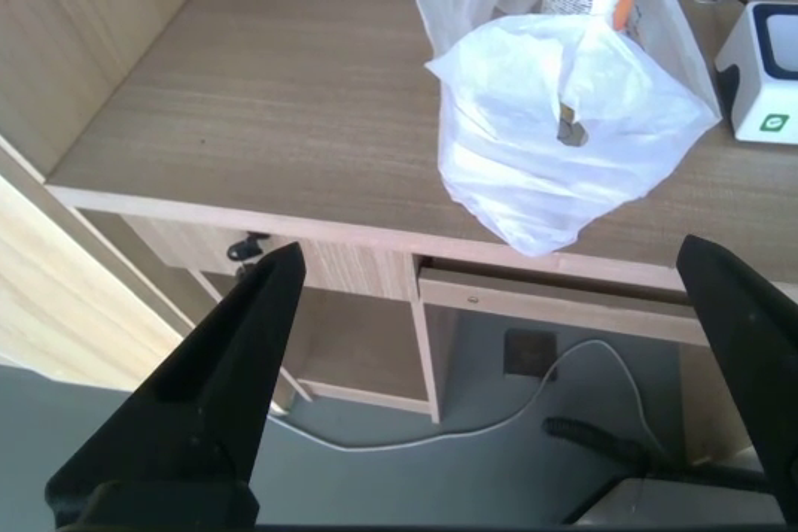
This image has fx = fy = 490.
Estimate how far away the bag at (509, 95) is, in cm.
34.0
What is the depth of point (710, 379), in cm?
87.0
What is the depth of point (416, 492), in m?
0.900
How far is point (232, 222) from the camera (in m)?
0.399
